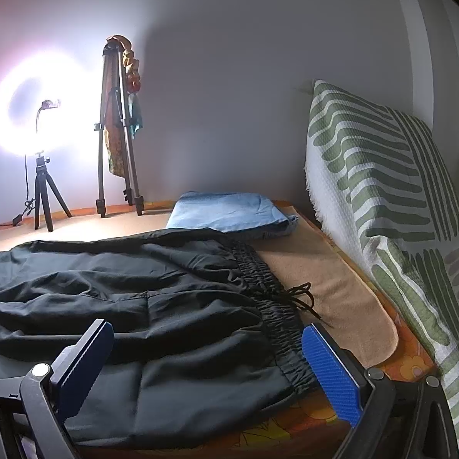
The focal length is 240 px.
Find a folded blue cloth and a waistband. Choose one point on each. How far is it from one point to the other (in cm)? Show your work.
Folded blue cloth: at (226, 213), depth ~ 52.4 cm
Waistband: at (276, 317), depth ~ 27.7 cm
Offset in the image plane ~ 16.7 cm
Depth offset = 52.4 - 27.7 = 24.7 cm
Total distance = sqrt(offset in the image plane**2 + depth offset**2) = sqrt(16.7**2 + 24.7**2) = 29.8 cm
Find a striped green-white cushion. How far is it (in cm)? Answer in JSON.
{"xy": [396, 216], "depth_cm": 40.1}
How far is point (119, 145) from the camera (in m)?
0.571
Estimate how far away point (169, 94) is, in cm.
55.2
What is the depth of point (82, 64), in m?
0.440
